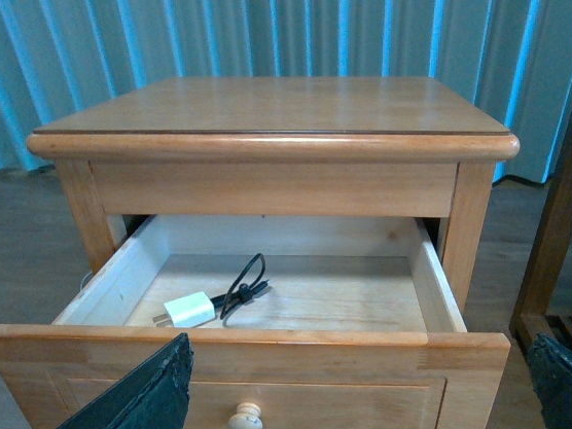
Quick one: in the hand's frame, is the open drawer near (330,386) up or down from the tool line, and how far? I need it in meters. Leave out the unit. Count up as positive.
-0.166
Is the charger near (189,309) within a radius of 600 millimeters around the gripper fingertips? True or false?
true
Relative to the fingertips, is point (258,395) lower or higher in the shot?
lower
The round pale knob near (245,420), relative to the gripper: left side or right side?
left
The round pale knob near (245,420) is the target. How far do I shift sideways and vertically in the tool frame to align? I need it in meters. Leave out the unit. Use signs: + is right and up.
-0.062, -0.186
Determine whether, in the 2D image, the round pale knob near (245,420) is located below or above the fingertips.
below
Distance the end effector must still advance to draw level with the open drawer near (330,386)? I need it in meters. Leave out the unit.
0.135
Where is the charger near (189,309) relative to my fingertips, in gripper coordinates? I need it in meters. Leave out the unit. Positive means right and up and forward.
-0.149, -0.206, 0.276
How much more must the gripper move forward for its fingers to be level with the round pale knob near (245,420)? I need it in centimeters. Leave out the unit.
12.0
